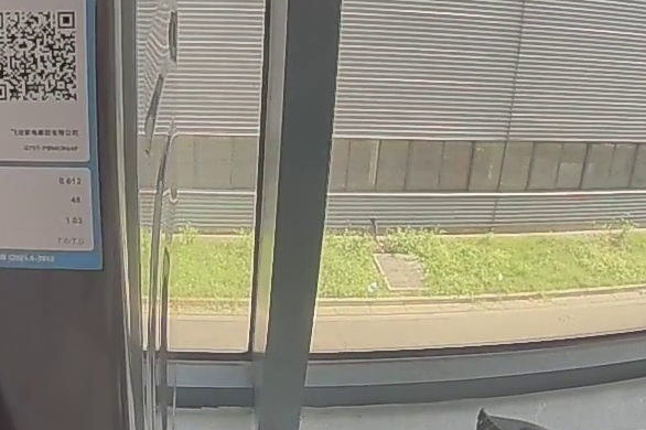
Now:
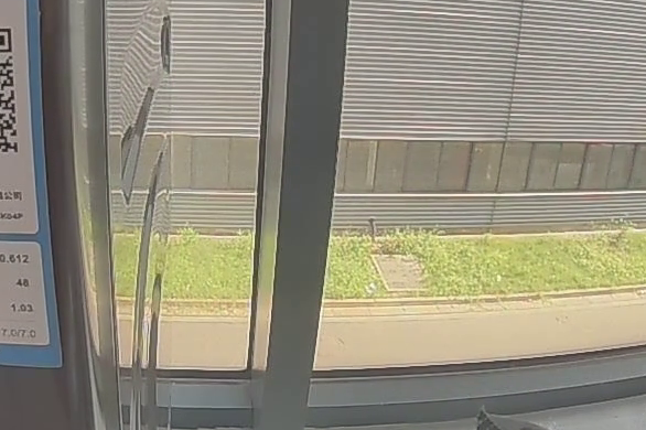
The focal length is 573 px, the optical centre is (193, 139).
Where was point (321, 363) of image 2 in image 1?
[319, 346]
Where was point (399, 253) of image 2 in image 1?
[401, 252]
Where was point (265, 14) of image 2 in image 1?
[263, 15]
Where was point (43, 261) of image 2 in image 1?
[92, 184]
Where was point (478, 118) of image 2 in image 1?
[469, 110]
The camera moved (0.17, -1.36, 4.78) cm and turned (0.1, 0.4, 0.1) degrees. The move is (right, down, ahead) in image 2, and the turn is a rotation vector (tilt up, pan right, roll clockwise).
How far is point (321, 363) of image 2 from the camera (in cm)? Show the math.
Match in image 1: (319, 346)
Lens distortion: too large to triangulate
Depth ≈ 93.0 cm
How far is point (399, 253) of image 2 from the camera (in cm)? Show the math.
Match in image 1: (401, 252)
Lens distortion: too large to triangulate
Depth ≈ 87.0 cm
